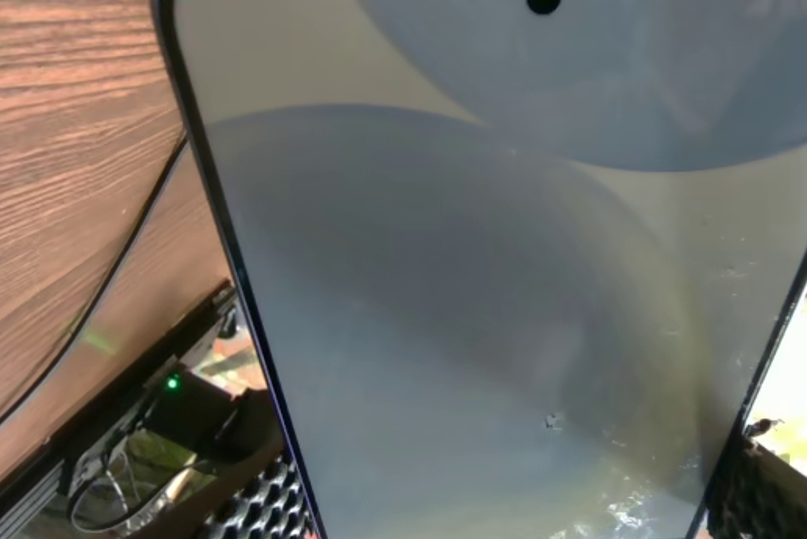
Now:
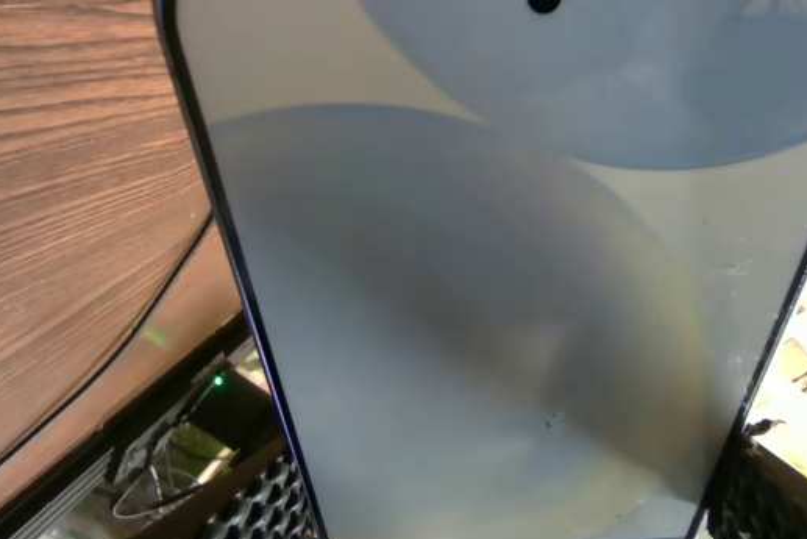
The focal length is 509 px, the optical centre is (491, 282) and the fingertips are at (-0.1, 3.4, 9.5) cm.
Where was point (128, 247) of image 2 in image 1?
[54, 248]
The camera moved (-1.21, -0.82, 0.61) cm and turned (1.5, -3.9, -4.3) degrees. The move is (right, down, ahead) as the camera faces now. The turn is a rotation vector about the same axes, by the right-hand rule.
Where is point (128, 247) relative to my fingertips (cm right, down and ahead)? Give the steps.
Match in image 1: (54, 248)
Lens distortion: small
Without the rotation = (54, 248) rotated by (-1.5, 3.9, 4.3) degrees = (115, 233)
Disparity in y = 233 − 247 = -14 px
Pixels from centre = 233 − 282 = -49 px
Depth = (focal length × move down − pixels from centre × move ahead) ÷ disparity = (509 × (-0.82) − (-49) × 0.61) ÷ (-14) = (-417.38 − (-29.89)) ÷ (-14) = -387.49 ÷ (-14) = 27.7 cm
Right of the camera ≈ -20.0 cm
Down from the camera ≈ -1.9 cm
From the fingertips = (right, down, depth) − fingertips = (-20.0, -1.9, 27.7) − (-0.1, 3.4, 9.5) = (-19.9, -5.3, 18.2) cm
Would closing now pinch that exact spot? no
